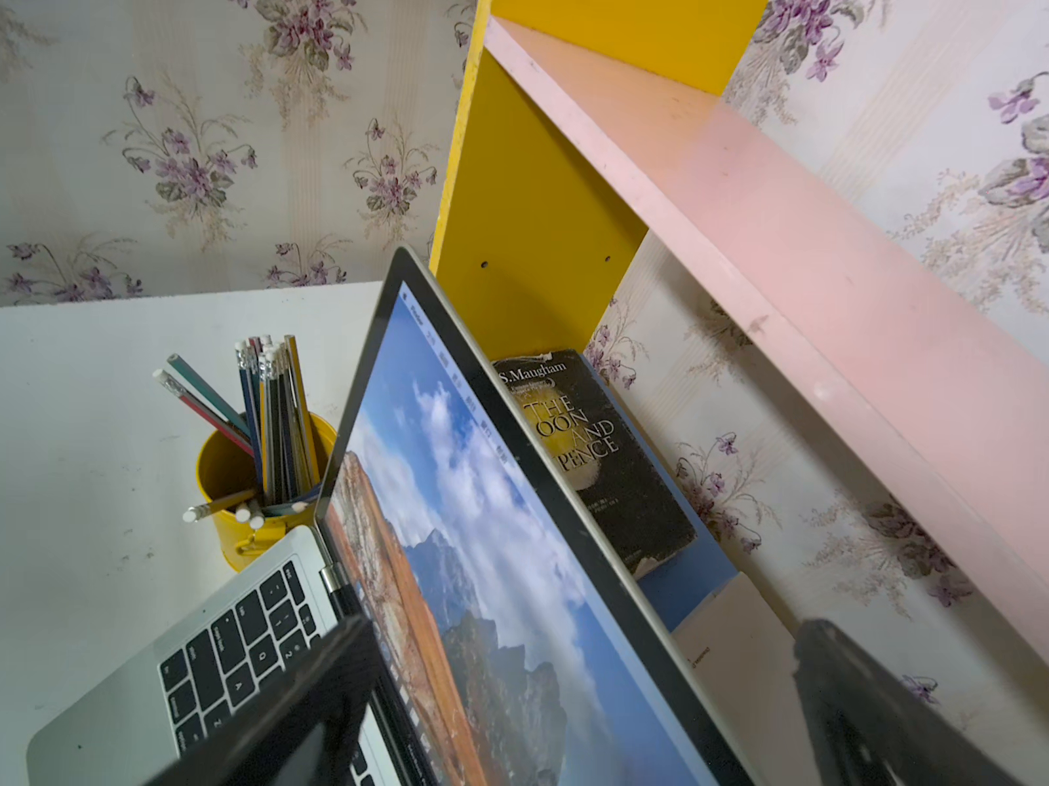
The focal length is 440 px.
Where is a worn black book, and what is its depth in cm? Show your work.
Location: (596, 451)
Opposite edges: (532, 357), (670, 557)
Size in the image = √((670 − 532)² + (557 − 357)²) = 243 px
True size ≈ 21.5 cm
Depth = focal length × true size / size in the image = 440 × 21.5 / 243 = 38.9 cm
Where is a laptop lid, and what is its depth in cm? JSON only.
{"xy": [548, 689], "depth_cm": 15.2}
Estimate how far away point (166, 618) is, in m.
0.342
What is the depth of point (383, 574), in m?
0.231
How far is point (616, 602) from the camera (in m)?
0.127
